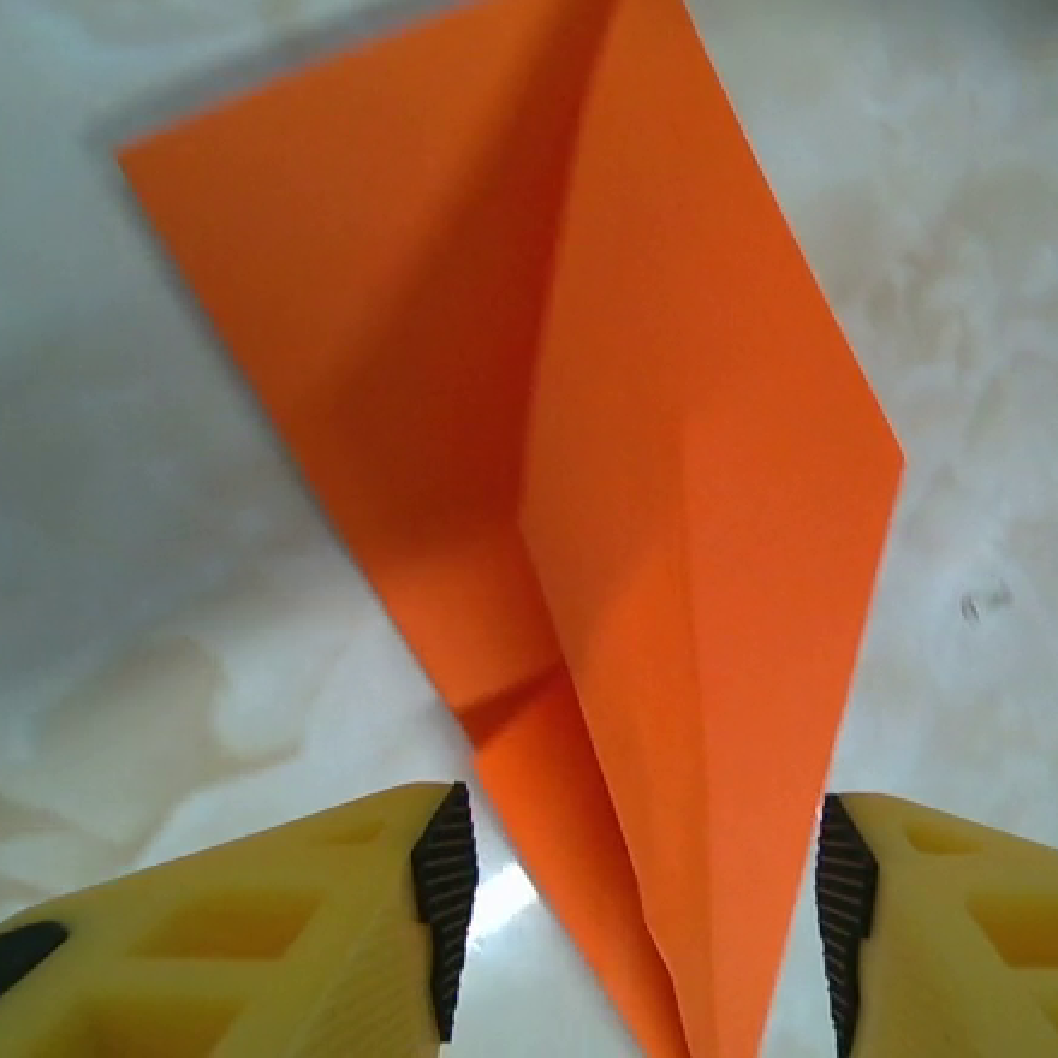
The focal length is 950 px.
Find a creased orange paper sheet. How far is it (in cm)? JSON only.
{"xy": [494, 263], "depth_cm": 15.3}
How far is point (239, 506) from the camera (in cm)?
13.8
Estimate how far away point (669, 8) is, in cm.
16.5
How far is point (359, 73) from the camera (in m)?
0.14
